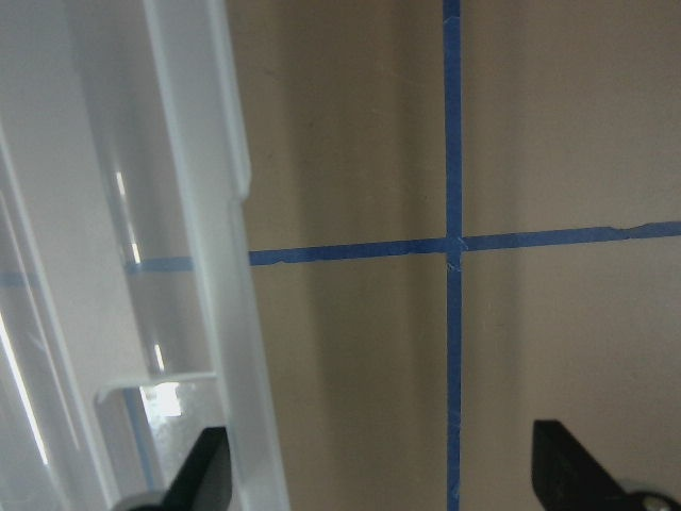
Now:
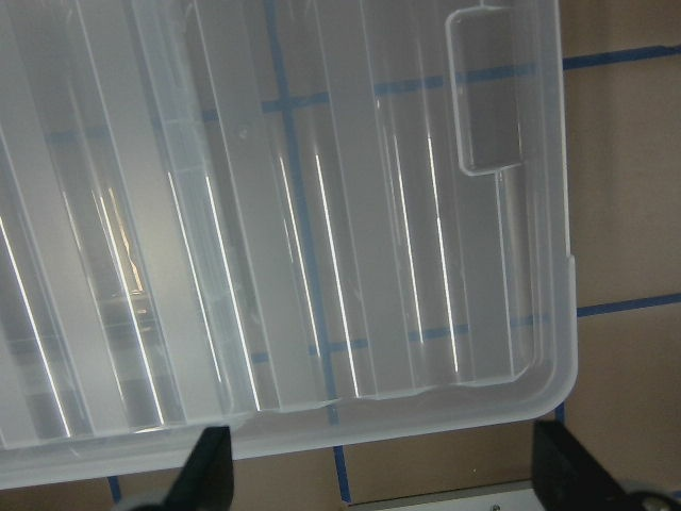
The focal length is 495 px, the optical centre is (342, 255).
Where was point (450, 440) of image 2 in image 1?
out of view
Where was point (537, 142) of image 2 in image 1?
out of view
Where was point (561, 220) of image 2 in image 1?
out of view
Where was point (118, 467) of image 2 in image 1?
out of view
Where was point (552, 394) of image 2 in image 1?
out of view
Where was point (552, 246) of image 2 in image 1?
out of view
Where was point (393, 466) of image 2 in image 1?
out of view
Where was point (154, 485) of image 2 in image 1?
out of view
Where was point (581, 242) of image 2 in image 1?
[491, 451]
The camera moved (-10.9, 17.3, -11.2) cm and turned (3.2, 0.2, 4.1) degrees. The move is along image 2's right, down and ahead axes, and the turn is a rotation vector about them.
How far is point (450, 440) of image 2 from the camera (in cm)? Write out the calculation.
In image 1: out of view, so can't triangulate
Depth ~ 53.3 cm
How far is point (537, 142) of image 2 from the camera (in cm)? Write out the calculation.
In image 1: out of view, so can't triangulate
Depth ~ 26.3 cm
